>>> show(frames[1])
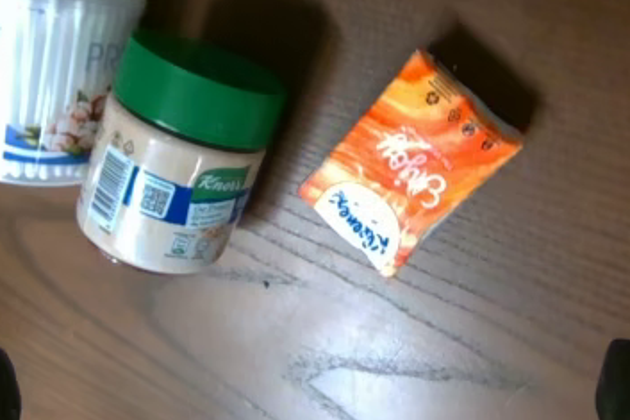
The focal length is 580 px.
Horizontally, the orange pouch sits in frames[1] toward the right.
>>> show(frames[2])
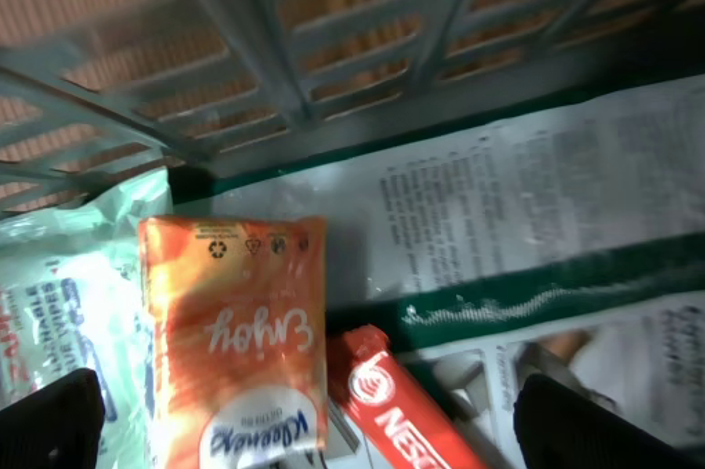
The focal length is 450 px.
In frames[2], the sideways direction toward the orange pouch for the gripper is left.
